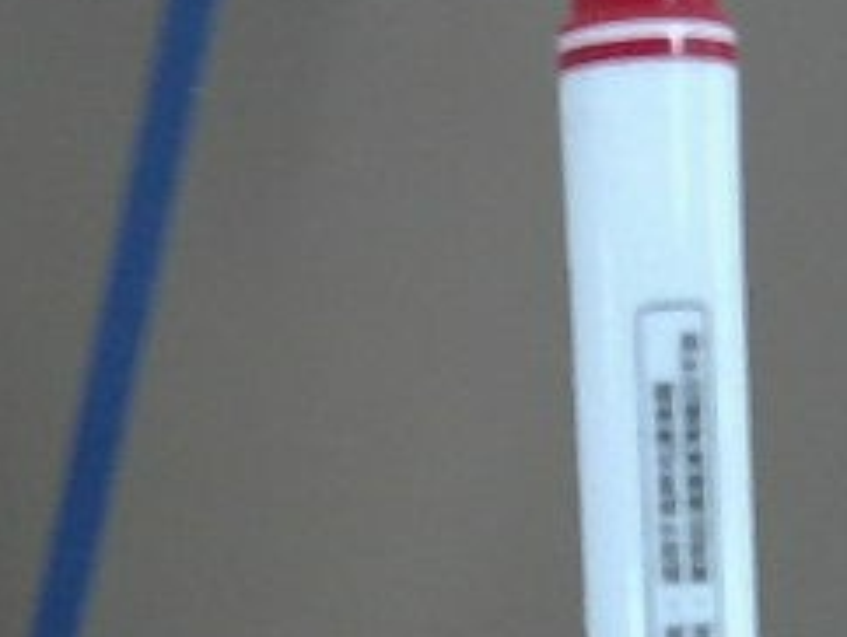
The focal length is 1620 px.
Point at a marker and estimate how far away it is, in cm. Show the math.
Position in the image: (645, 47)
Edges: (586, 615), (754, 608)
Size in pixels = √((754 − 586)² + (615 − 608)²) = 168 px
Physical size ≈ 1.4 cm
Depth = focal length × physical size ÷ size in pixels = 1620 × 1.4 ÷ 168 = 13.5 cm
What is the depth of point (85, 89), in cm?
34.8
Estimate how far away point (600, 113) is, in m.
0.13
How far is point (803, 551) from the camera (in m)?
0.36
